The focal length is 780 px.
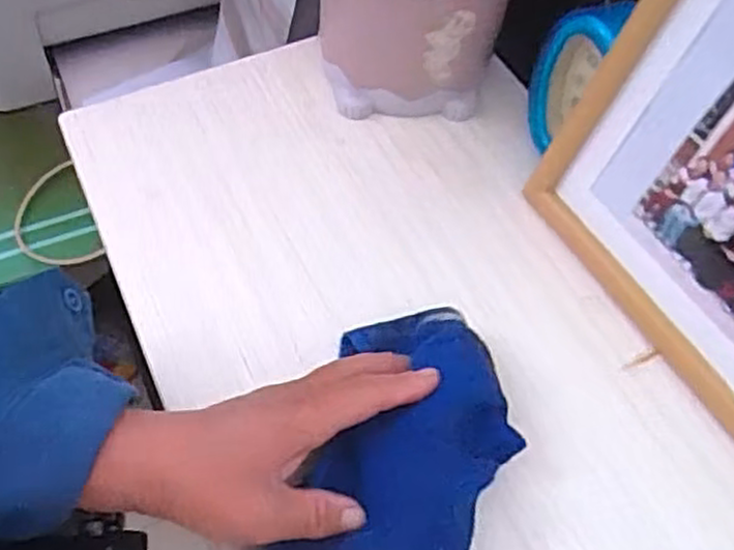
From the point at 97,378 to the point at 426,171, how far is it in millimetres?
284

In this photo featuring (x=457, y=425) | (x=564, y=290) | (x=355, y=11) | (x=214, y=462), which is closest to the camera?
(x=214, y=462)

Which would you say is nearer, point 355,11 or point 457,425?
point 457,425

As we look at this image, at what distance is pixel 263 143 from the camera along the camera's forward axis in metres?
0.541

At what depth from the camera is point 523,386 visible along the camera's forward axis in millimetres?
453

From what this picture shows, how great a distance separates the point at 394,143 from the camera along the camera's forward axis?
0.558 metres

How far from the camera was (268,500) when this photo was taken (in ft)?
1.113

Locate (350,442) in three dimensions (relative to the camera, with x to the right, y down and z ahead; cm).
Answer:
(-1.0, 7.9, 37.2)

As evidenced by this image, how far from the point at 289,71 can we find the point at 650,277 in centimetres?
28.9

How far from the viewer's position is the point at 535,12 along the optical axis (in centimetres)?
62.7

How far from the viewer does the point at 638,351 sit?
1.592 feet

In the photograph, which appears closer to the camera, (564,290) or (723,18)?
(723,18)

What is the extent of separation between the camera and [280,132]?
0.548 meters

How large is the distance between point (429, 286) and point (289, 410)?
6.35 inches

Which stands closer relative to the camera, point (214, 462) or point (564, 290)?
point (214, 462)

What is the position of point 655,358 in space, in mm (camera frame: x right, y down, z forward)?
(164, 48, 485)

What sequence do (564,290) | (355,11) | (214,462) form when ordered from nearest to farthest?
(214,462) → (564,290) → (355,11)

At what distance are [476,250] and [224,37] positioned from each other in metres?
0.388

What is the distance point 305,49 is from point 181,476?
0.384m

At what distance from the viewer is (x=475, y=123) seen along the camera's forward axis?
581 mm

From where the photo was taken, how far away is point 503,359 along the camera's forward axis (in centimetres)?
46.0

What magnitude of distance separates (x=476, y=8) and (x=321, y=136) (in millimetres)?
131

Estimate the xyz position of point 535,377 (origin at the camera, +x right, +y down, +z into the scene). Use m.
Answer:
(0.092, 0.057, 0.460)
